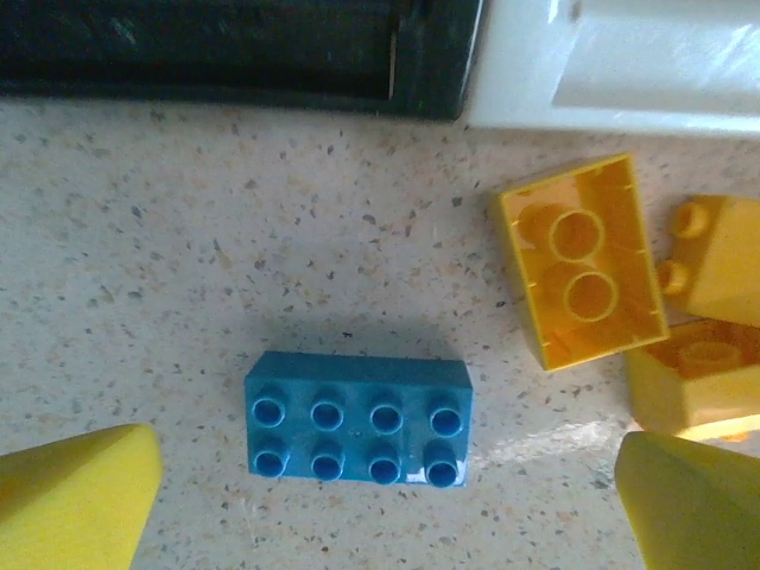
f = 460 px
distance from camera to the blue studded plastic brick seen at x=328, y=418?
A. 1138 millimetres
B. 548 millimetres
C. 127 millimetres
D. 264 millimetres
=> C
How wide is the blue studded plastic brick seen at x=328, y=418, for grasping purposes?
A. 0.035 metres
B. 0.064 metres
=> A
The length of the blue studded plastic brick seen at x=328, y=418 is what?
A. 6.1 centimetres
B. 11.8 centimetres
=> A
